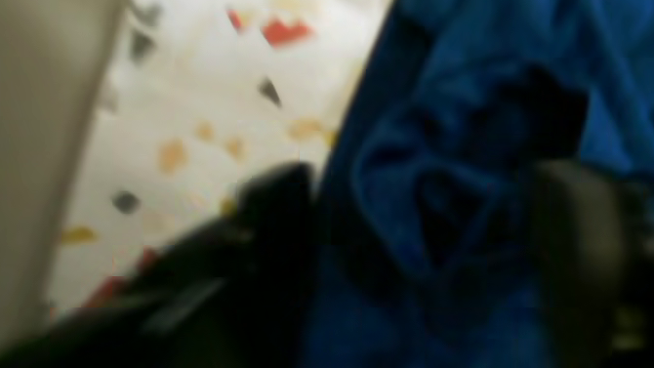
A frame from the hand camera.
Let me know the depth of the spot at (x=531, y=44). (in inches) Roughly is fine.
About 6in.
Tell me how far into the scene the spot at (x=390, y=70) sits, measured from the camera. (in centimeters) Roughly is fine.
17cm.
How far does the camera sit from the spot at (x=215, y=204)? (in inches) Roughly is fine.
Its depth is about 7in.
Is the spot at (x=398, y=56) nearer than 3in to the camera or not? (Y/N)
N
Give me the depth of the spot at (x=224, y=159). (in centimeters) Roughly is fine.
It's 18cm away.
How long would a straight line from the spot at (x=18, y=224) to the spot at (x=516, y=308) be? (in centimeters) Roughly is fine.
It's about 18cm.
